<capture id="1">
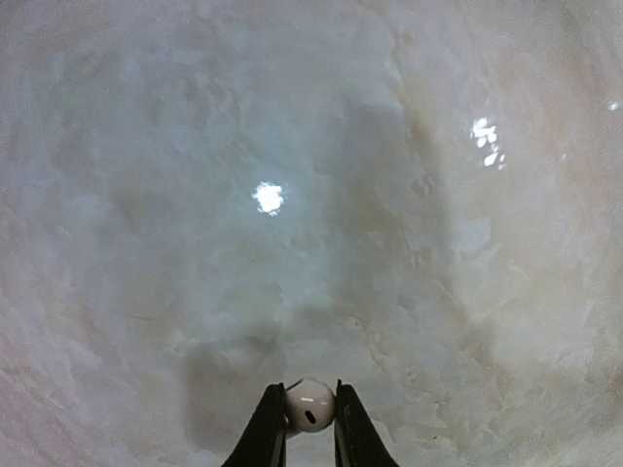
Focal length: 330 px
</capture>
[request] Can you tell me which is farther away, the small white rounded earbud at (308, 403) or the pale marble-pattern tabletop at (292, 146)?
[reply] The pale marble-pattern tabletop is the farther one.
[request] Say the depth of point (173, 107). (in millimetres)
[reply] I'd estimate 125 mm.
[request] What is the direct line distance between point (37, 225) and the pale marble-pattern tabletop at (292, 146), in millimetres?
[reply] It's about 141 mm.
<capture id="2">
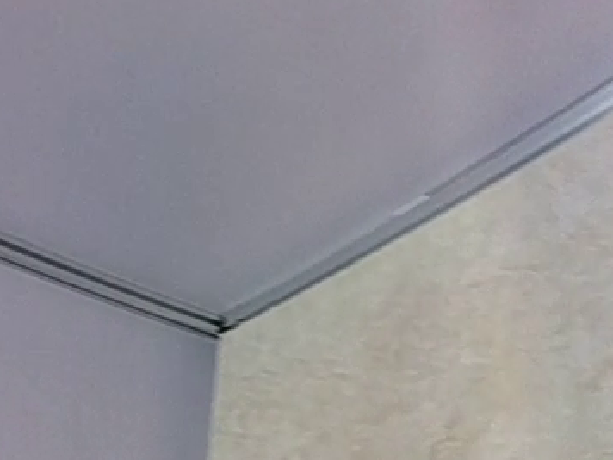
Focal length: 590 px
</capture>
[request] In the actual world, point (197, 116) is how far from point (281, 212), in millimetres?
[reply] I get 162 mm.
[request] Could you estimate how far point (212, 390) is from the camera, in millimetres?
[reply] I'd say 834 mm.
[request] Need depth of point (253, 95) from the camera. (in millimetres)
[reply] Its depth is about 492 mm.
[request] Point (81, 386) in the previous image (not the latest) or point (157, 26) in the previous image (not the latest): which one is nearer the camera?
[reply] Pretty sure it's point (157, 26) in the previous image (not the latest).
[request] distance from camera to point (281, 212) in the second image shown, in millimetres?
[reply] Roughly 634 mm from the viewpoint.
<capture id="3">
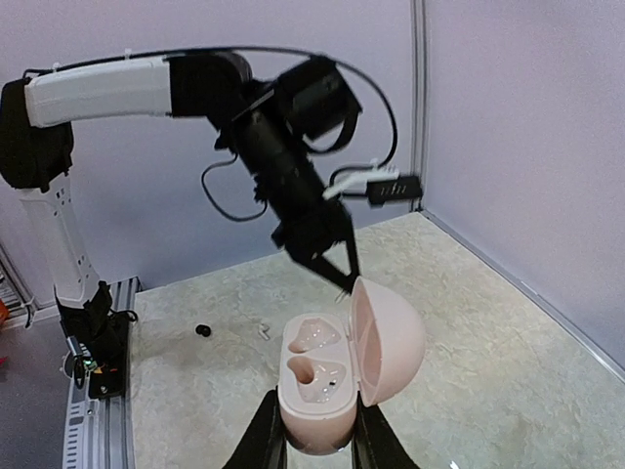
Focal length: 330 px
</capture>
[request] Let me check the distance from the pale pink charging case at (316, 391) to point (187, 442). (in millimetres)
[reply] Just about 414 mm.
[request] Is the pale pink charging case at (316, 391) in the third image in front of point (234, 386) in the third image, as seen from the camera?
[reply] yes
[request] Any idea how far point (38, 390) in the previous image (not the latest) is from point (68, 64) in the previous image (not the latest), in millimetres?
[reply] Somewhere around 423 mm.
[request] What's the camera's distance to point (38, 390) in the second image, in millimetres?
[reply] I'd estimate 668 mm.
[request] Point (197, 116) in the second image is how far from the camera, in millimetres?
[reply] Roughly 515 mm from the viewpoint.
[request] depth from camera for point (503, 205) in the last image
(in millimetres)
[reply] Point (503, 205) in the last image sits about 591 mm away.
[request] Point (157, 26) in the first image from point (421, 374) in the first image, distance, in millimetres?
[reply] Roughly 199 mm.
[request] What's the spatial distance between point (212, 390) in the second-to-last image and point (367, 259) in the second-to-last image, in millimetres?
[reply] I'd say 354 mm.
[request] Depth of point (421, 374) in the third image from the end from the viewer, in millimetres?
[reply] The depth is 137 mm.
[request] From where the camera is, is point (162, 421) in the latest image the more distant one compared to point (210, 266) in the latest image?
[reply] no
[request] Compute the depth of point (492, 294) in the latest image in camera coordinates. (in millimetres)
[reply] Around 551 mm.
